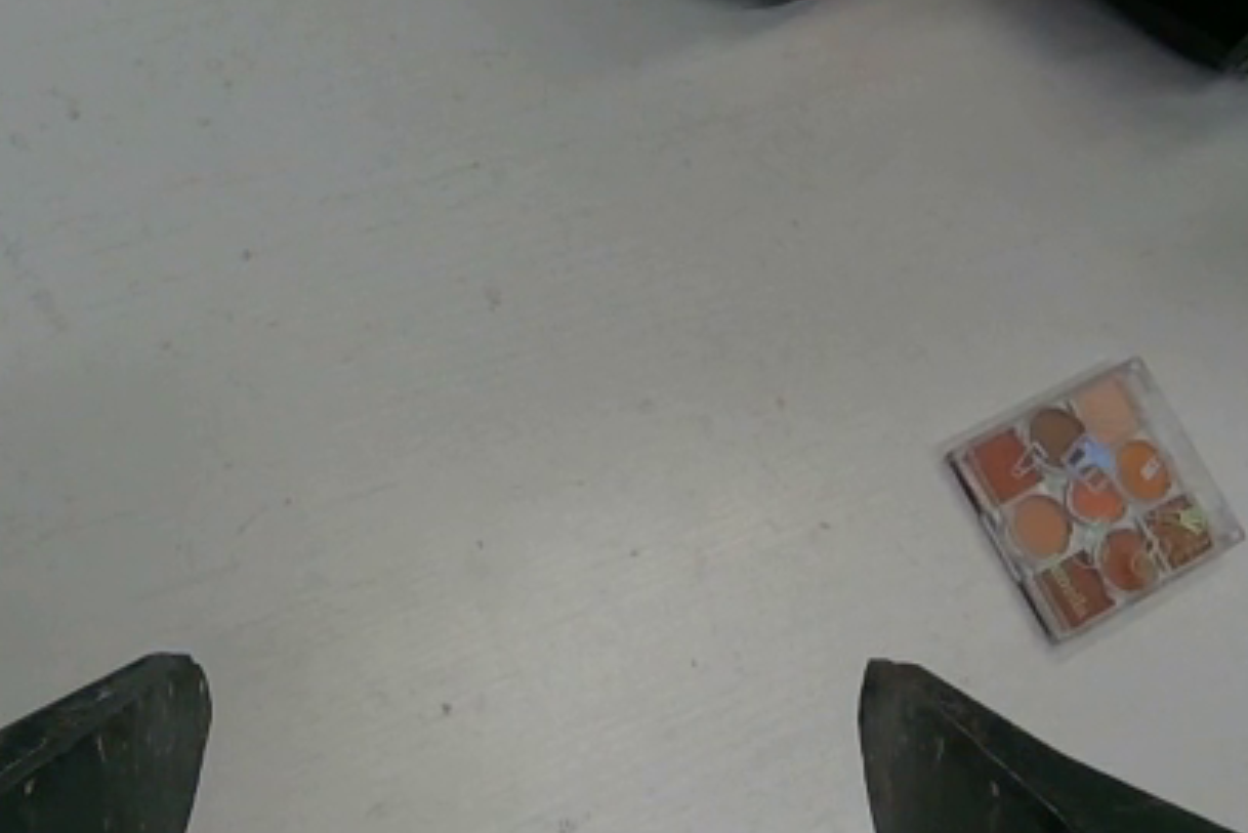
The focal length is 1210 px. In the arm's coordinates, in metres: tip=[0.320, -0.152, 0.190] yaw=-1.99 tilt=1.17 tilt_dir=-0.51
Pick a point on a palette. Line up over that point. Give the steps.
Palette: pixel (1095, 502)
Where the gripper would land: (421, 799)
Offset right in the picture ≈ 0.199 m
Offset up in the picture ≈ 0.091 m
Picture right, in the arm's axes = (cos(yaw), sin(yaw)) = (cos(-1.99), sin(-1.99)) = (-0.407, -0.913)
Picture up, in the arm's axes = (-sin(yaw), cos(yaw)) = (0.913, -0.407)
Move = offset right × picture right + offset up × picture up = 0.199 × (-0.407, -0.913) + 0.091 × (0.913, -0.407) = (0.002, -0.219) m
Goal = tip + move = (0.320, -0.152) + (0.002, -0.219) = (0.322, -0.371) m
Length of the move = √(0.002² + (-0.219)²) = 0.219 m
Lined up before the move (within 0.02 m)? 0.219 ≥ 0.02, so no
